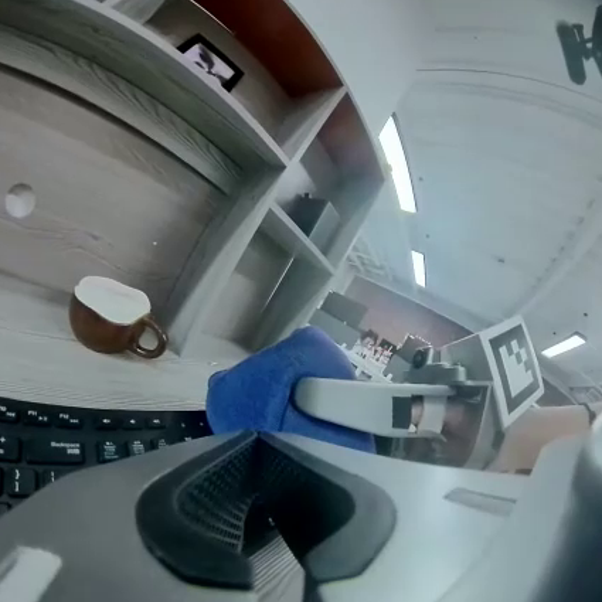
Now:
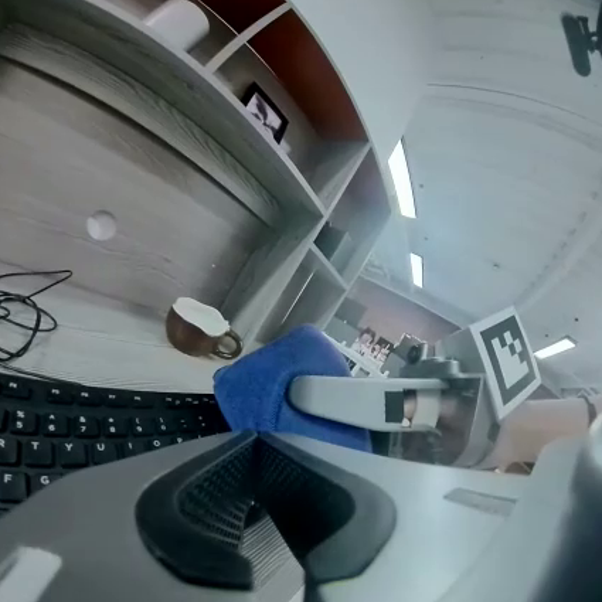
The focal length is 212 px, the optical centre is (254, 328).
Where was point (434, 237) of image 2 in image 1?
[436, 235]
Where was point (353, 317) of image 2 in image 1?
[353, 319]
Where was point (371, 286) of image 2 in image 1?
[372, 287]
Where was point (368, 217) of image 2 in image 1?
[356, 188]
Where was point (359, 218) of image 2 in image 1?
[344, 191]
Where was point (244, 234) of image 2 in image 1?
[193, 203]
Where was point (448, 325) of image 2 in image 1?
[453, 325]
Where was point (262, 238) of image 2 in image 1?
[218, 207]
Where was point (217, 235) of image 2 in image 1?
[158, 205]
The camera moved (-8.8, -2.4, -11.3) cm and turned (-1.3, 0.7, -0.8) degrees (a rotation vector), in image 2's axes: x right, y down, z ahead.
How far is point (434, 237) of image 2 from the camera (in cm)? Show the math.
In image 1: (436, 235)
Lens distortion: too large to triangulate
Depth: about 253.9 cm
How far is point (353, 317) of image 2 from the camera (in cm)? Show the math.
In image 1: (353, 319)
Lens distortion: small
With the camera's turn undone = (353, 319) rotated by (1.3, -0.7, 0.8) degrees = (350, 316)
Shift in x = 350 - 353 = -3 px, too small to triangulate
Depth: about 268.0 cm
